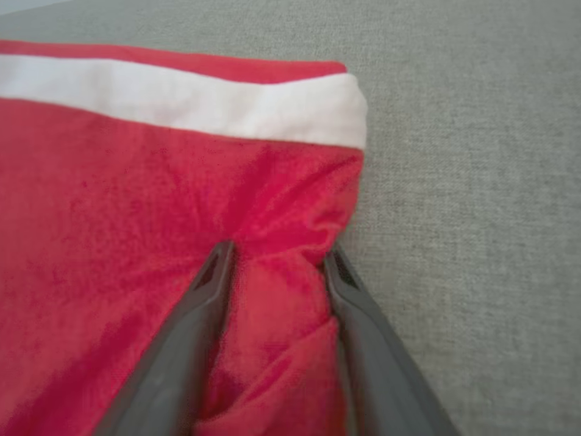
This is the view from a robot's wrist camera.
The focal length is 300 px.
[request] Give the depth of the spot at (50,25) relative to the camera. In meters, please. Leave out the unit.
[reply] 0.270
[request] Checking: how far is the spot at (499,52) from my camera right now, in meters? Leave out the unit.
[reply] 0.136
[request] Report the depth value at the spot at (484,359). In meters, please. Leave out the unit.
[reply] 0.081
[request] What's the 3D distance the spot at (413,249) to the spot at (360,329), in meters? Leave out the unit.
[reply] 0.037
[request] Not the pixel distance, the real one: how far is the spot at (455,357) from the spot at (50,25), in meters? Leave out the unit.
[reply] 0.389
